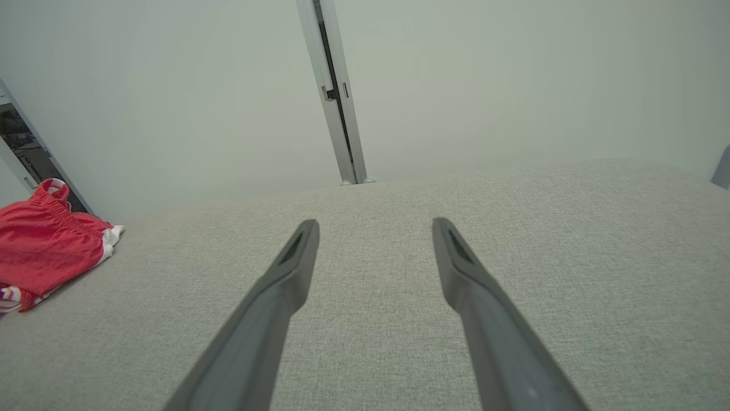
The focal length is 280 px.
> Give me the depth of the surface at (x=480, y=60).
24.9 inches
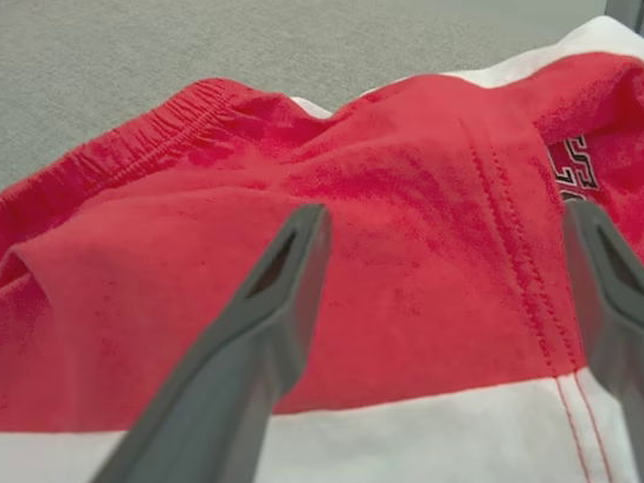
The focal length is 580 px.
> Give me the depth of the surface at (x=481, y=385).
6.0 inches
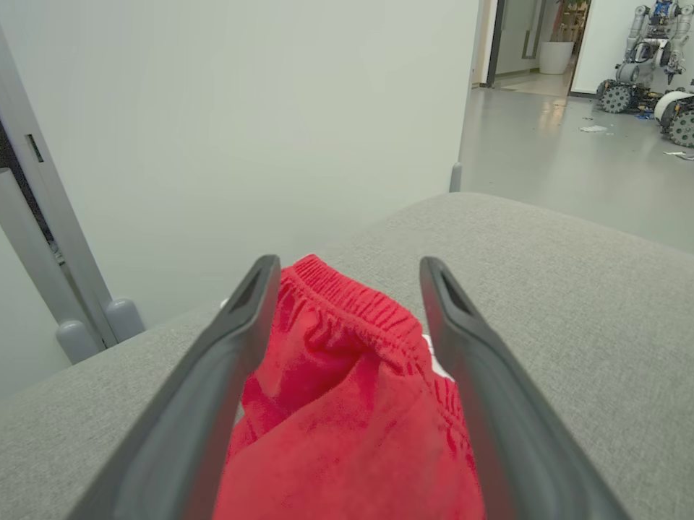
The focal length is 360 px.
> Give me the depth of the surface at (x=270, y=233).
27.4 inches
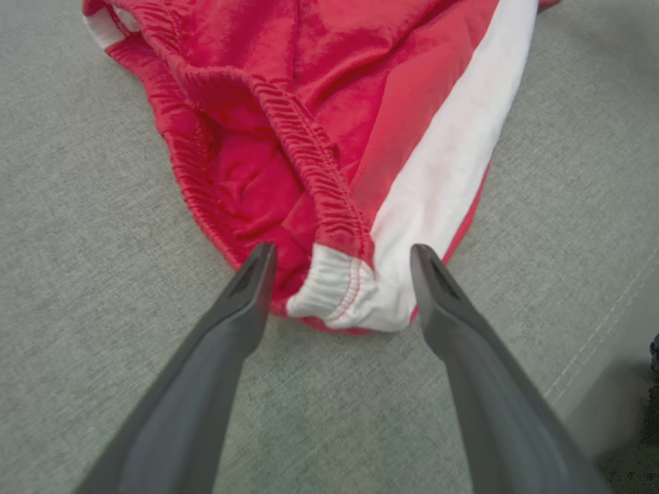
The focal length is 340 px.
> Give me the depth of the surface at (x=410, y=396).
4.6 inches
